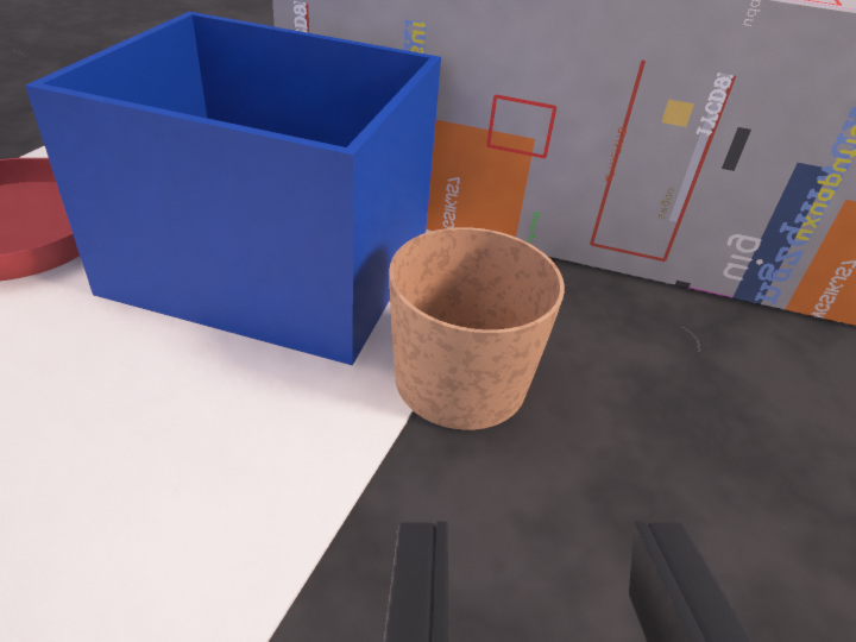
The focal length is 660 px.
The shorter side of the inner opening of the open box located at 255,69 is 7.5 centimetres.
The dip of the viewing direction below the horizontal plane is 40 deg.
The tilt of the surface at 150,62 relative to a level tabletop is 90 deg.
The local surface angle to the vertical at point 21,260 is 7 deg.
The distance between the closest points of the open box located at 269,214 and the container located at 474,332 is 1.0 centimetres.
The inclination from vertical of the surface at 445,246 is 4 deg.
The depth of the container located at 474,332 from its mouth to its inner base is 4.0 centimetres.
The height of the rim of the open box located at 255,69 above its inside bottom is 7.1 centimetres.
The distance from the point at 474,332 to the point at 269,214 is 6.8 centimetres.
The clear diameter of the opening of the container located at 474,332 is 4.7 centimetres.
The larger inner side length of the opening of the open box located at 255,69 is 9.1 centimetres.
